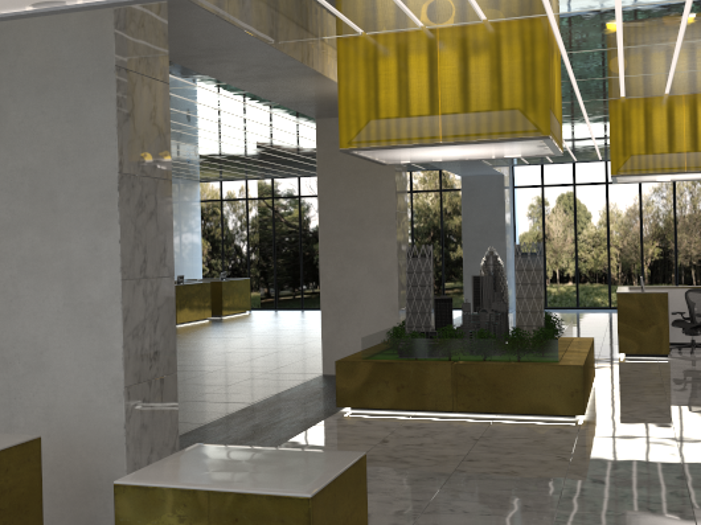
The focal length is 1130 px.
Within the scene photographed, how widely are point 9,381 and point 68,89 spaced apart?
2.89m

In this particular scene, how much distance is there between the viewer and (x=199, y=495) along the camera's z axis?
691 centimetres

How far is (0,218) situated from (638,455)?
8.48 metres

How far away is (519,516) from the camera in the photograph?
37.5 feet

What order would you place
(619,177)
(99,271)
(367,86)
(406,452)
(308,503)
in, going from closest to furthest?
(308,503)
(99,271)
(406,452)
(367,86)
(619,177)

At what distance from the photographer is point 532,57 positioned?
17295 millimetres

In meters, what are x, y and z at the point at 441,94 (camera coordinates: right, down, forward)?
(1.30, -2.52, 17.57)

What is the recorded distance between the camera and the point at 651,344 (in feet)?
89.9

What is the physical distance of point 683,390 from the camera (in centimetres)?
2144

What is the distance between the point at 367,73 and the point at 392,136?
3.48 feet

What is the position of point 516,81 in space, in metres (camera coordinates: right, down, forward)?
(2.34, -2.65, 17.35)

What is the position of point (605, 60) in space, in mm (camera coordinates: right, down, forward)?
(4439, -3639, 21707)

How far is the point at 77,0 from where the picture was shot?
6.67 metres

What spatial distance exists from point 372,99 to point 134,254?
7.94 metres

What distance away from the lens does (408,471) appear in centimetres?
1360

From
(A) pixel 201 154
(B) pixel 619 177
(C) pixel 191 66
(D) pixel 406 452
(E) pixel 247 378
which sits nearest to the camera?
(D) pixel 406 452

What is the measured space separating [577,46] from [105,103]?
11626mm

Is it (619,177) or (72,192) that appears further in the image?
(619,177)

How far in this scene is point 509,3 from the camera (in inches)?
636

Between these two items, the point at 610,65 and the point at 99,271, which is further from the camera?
the point at 610,65

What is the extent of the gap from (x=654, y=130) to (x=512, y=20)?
36.3 feet

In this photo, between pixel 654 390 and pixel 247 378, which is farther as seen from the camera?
pixel 247 378

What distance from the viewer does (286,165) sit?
43867 mm
